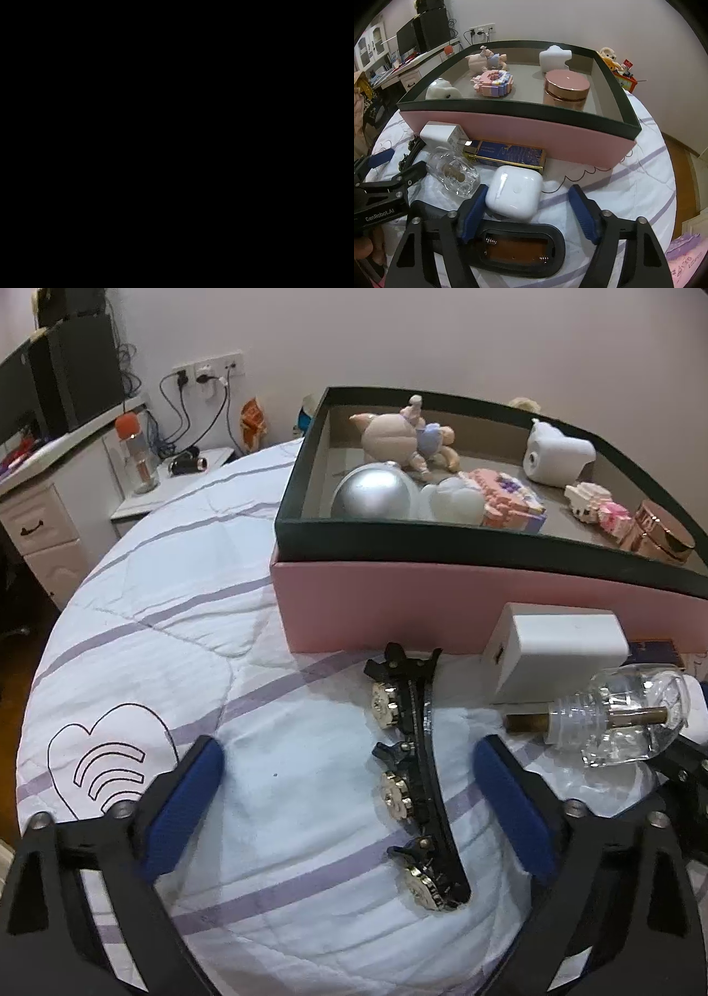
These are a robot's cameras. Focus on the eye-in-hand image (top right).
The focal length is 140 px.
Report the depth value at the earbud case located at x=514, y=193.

Approximately 9.6 centimetres.

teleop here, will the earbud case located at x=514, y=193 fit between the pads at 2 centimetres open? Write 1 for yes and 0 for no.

0

